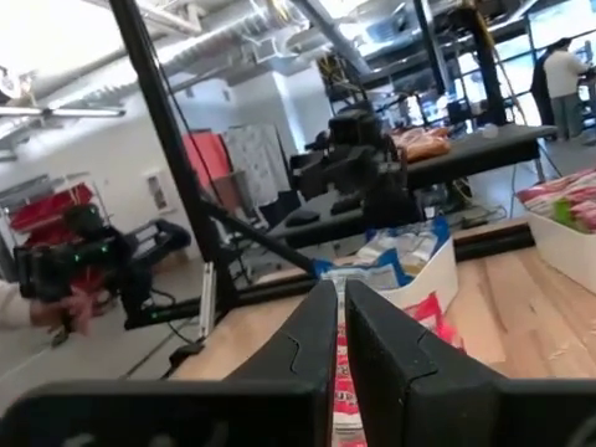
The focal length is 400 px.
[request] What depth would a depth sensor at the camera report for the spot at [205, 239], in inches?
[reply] 32.3 inches
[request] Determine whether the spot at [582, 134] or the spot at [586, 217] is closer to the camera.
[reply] the spot at [586, 217]
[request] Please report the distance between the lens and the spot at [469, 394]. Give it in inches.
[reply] 1.7 inches
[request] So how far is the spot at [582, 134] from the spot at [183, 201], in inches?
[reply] 212.9 inches
